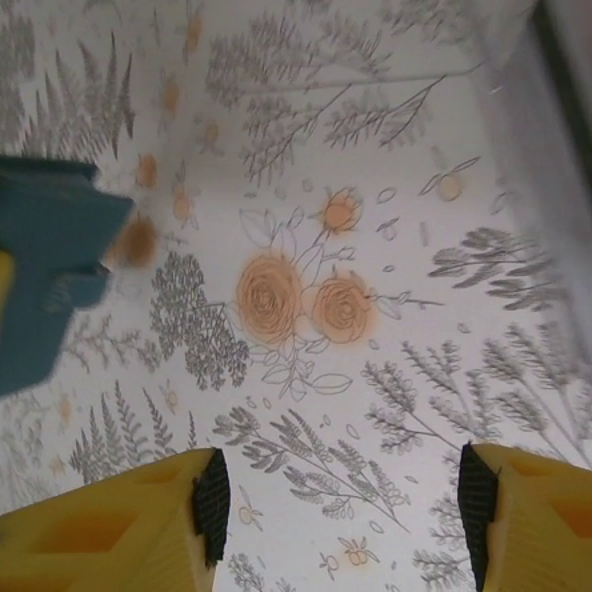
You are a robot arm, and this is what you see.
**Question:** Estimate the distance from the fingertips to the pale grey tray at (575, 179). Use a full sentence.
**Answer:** The distance separating the pale grey tray at (575, 179) from the fingertips is 82 mm.

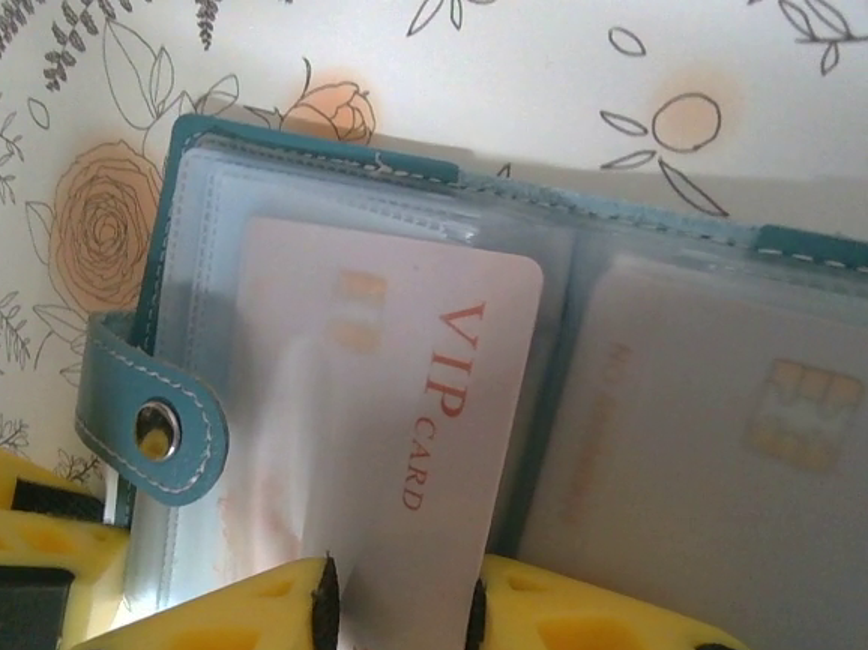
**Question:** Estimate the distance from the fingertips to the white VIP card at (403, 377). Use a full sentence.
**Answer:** The distance separating the white VIP card at (403, 377) from the fingertips is 33 mm.

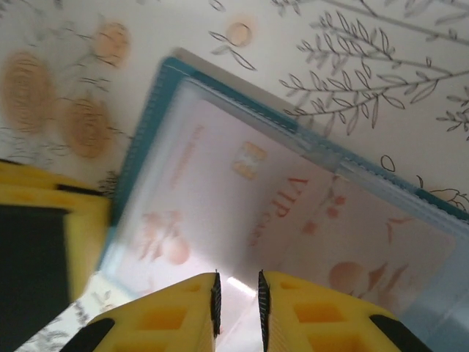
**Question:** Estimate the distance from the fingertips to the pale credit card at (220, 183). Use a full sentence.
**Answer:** The distance separating the pale credit card at (220, 183) from the fingertips is 36 mm.

